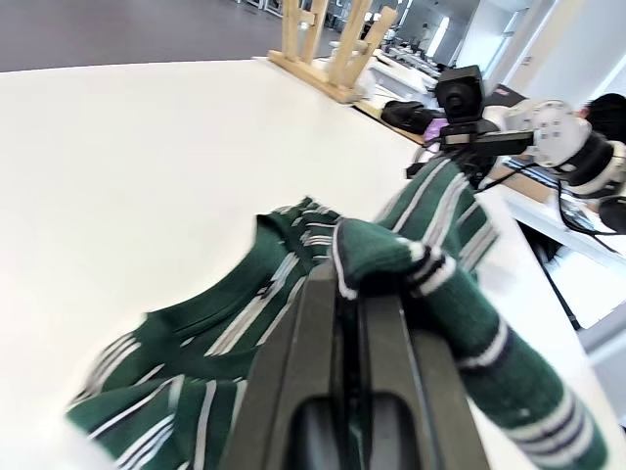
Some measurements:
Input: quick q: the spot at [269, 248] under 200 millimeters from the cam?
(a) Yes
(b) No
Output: b
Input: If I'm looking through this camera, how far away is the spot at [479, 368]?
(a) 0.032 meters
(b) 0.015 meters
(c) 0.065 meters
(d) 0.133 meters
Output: c
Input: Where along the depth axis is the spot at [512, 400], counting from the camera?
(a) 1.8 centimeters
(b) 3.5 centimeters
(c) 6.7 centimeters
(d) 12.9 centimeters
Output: c
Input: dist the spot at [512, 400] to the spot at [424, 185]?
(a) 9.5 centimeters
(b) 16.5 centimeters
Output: a
